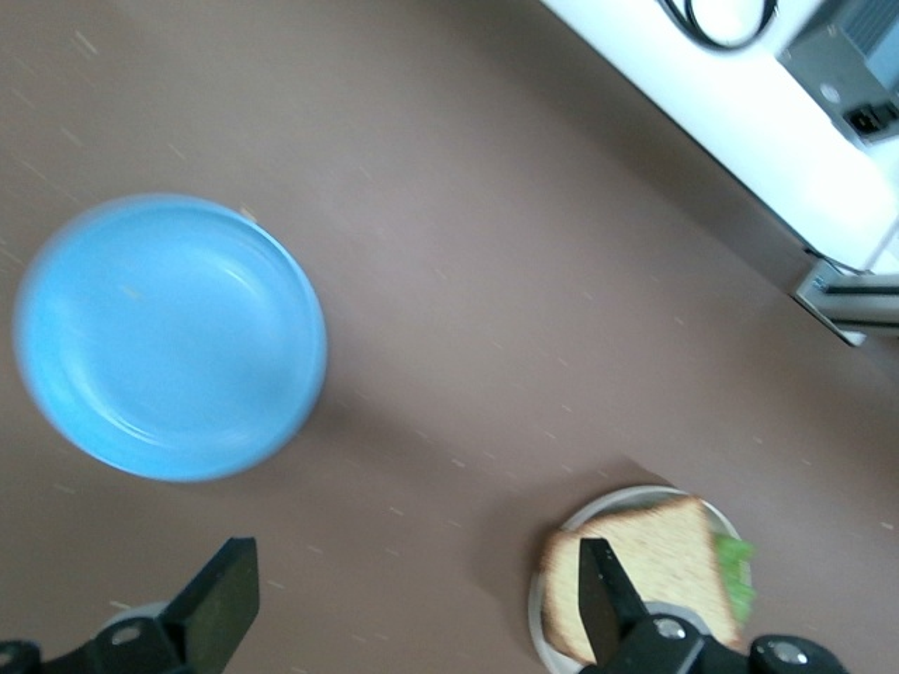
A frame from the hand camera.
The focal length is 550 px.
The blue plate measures 22.2 cm across.
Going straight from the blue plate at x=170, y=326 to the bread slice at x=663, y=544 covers 41.8 cm.
